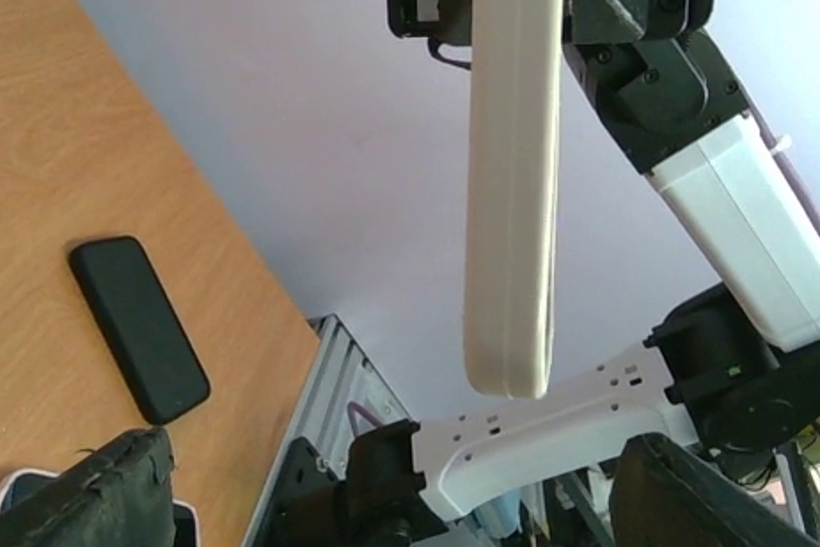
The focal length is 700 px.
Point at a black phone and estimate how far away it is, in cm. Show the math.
Location: (119, 283)
Edge pixels: (96, 240), (183, 413)
Size in pixels = sqrt((183 - 96)^2 + (413 - 240)^2) = 194 px
Real size ≈ 14.9 cm
Distance from the camera = focal length * real size / size in pixels = 700 * 14.9 / 194 = 53.8 cm
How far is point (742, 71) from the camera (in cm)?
68.5
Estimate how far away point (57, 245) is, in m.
0.514
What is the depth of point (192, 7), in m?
0.714
